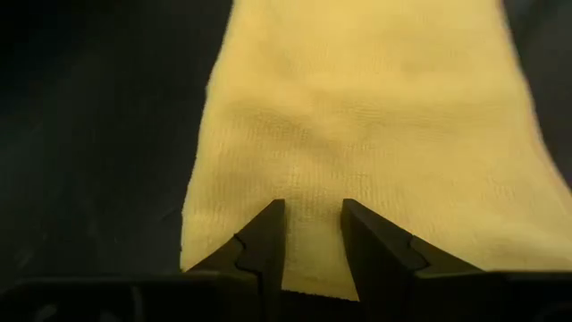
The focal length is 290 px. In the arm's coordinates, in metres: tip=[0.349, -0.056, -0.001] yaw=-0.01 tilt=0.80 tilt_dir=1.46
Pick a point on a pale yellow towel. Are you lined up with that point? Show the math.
Pale yellow towel: pixel (368, 108)
Going straight down, the gripper lands at: (315, 214)
Offset right in the picture ≈ 0.025 m
Offset up in the picture ≈ 0.045 m
Picture right, in the arm's axes = (cos(yaw), sin(yaw)) = (cos(-0.01), sin(-0.01)) = (1.000, -0.010)
Picture up, in the arm's axes = (-sin(yaw), cos(yaw)) = (0.010, 1.000)
Move = offset right × picture right + offset up × picture up = 0.025 × (1.000, -0.010) + 0.045 × (0.010, 1.000) = (0.025, 0.045) m
New position = tip + move = (0.349, -0.056) + (0.025, 0.045) = (0.374, -0.011) m
Length of the move = √(0.025² + 0.045²) = 0.051 m
Lined up (within 0.02 m)? 0.051 ≥ 0.02, so no
